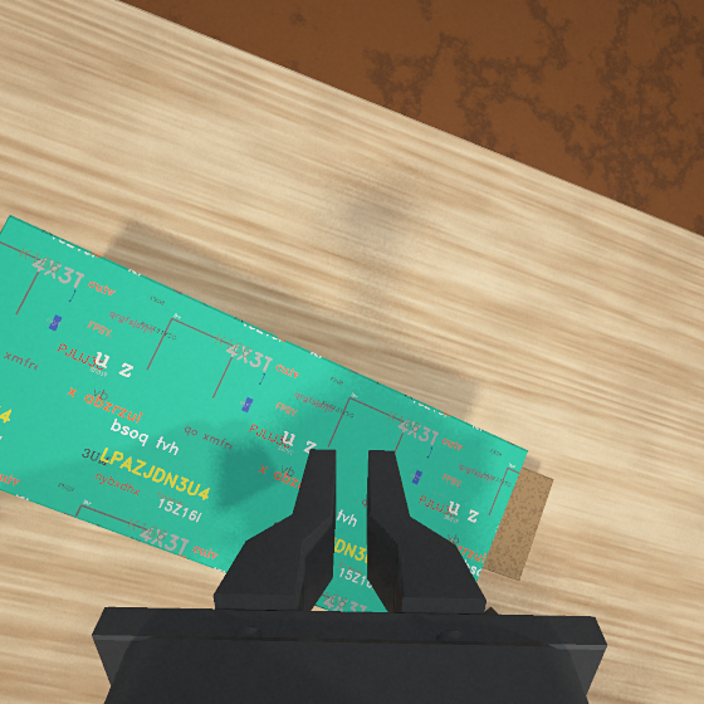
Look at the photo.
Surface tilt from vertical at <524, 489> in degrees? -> 90
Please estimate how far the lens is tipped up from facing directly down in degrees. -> 11
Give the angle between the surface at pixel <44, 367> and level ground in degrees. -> 0
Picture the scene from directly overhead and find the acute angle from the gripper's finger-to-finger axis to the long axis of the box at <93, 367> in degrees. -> 23
